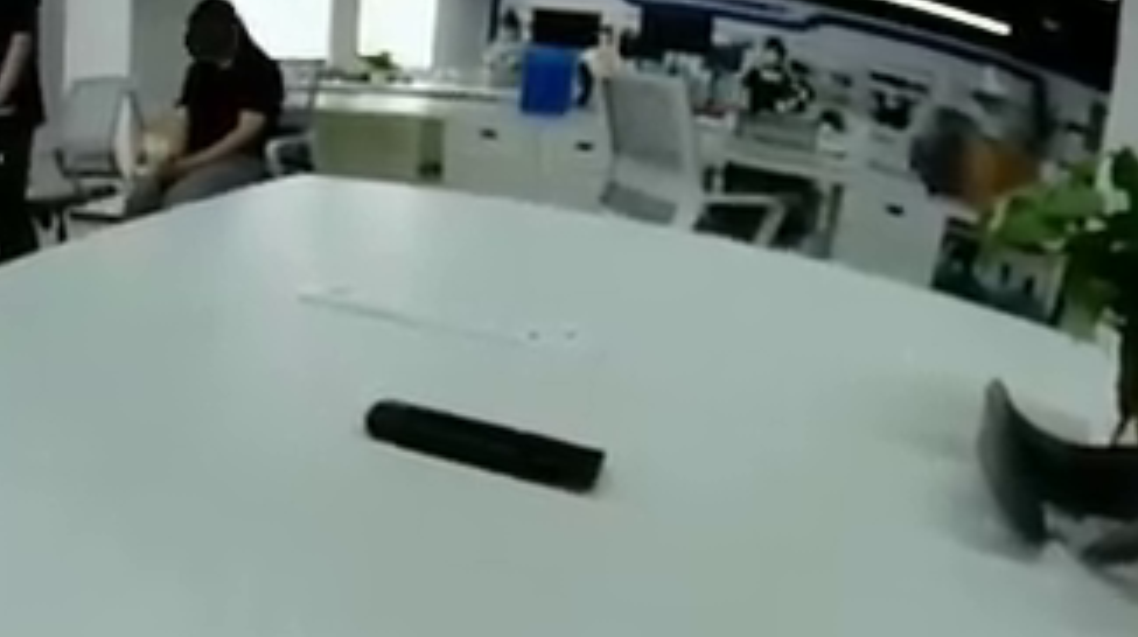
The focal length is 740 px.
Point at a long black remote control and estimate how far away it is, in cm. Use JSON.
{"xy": [432, 432], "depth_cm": 45.2}
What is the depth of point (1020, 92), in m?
3.924
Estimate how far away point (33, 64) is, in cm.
172.2
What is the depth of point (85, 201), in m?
2.383
